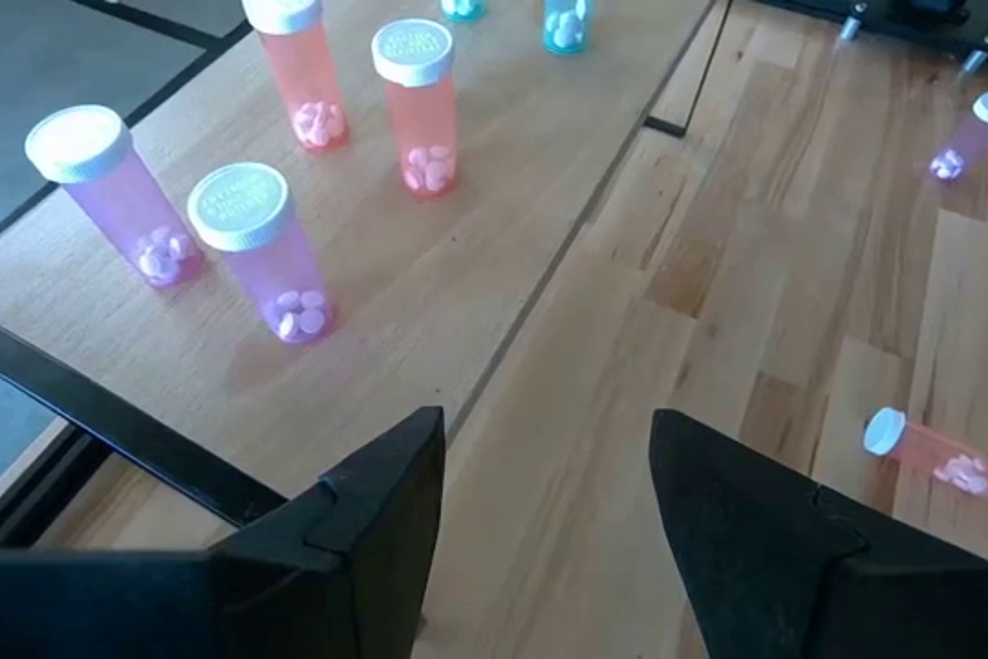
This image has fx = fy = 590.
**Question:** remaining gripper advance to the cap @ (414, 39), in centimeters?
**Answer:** 11.8 cm in the pointing direction.

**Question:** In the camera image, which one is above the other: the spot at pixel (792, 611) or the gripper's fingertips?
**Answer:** In the camera image, the gripper's fingertips are above the spot at pixel (792, 611).

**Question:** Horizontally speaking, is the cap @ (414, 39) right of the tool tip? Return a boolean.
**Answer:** false

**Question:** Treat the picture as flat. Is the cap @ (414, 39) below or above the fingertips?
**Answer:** The cap @ (414, 39) appears above the fingertips in the picture.

